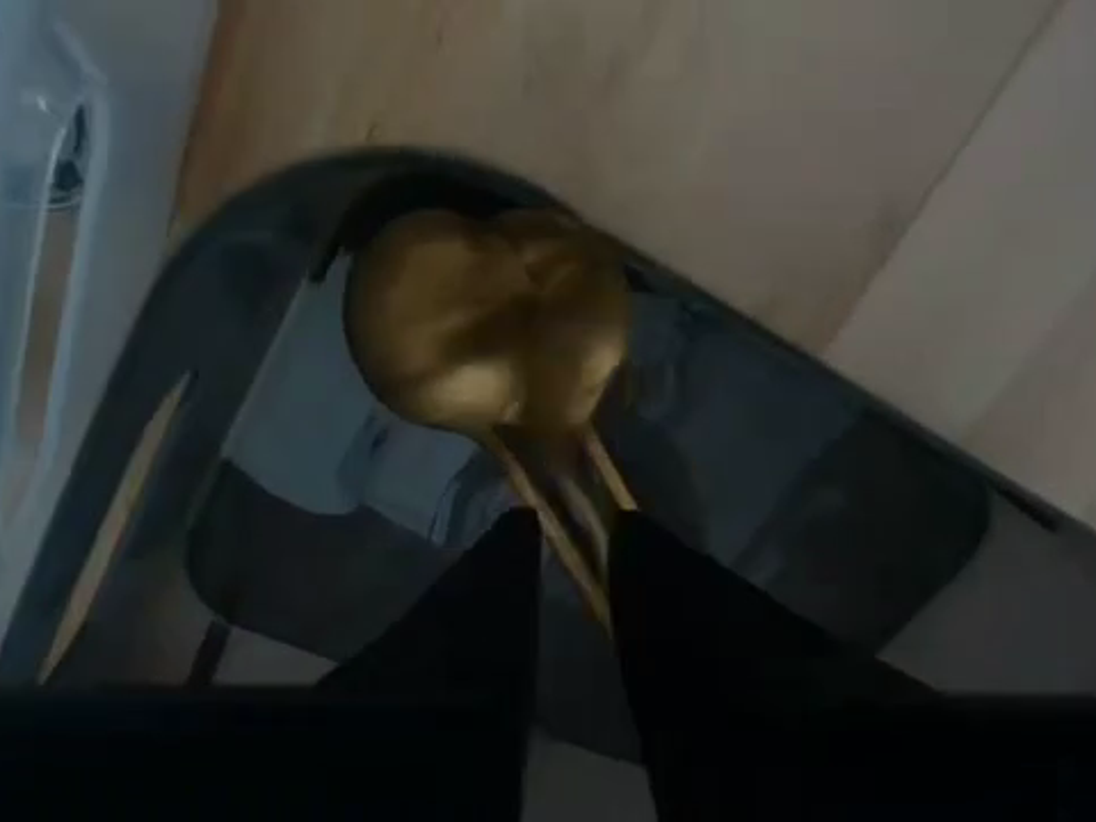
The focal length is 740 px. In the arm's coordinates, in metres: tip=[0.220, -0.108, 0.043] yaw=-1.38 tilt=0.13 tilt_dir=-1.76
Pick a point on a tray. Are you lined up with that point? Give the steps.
Tray: pixel (852, 503)
Spot straight below the gripper: (551, 461)
Offset right in the image ≈ 0.080 m
Offset up in the image ≈ -0.030 m
Image right, in the arm's axes = (cos(yaw), sin(yaw)) = (cos(-1.38), sin(-1.38)) = (0.190, -0.982)
Image up, in the arm's axes = (-sin(yaw), cos(yaw)) = (0.982, 0.190)
Move = offset right × image right + offset up × image up = 0.080 × (0.190, -0.982) + (-0.030) × (0.982, 0.190) = (-0.014, -0.084) m
Goal = tip + move = (0.220, -0.108) + (-0.014, -0.084) = (0.206, -0.192) m
Distance to move = √((-0.014)² + (-0.084)²) = 0.085 m
Lined up (within 0.02 m)? 0.085 ≥ 0.02, so no
